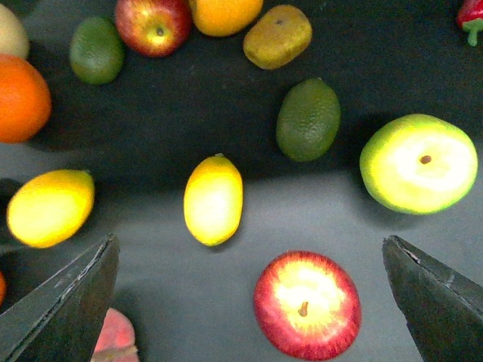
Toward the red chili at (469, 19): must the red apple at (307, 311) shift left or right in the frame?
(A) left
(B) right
B
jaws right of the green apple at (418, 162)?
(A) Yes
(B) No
B
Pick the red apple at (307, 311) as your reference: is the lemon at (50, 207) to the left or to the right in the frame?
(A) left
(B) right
A
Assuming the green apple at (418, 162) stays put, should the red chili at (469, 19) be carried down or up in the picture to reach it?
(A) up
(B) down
B
